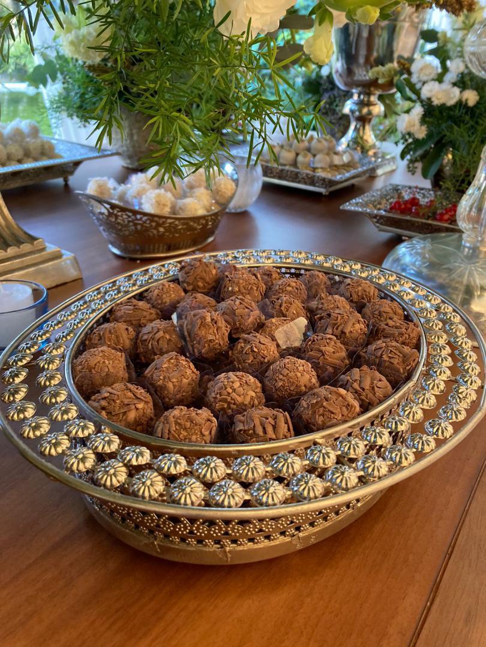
Could you estimate how far the cocoa-dusted truffle seen at 326,408 is from the camera (cm)? Digits only.
36.4

Verify: point 266,12 has smaller depth from the camera than point 228,360.
Yes.

I need to know if point 273,481 is closer than 68cm to the camera.
Yes.

Let me know whether point 65,407 is farther from the camera than 18cm.
Yes.

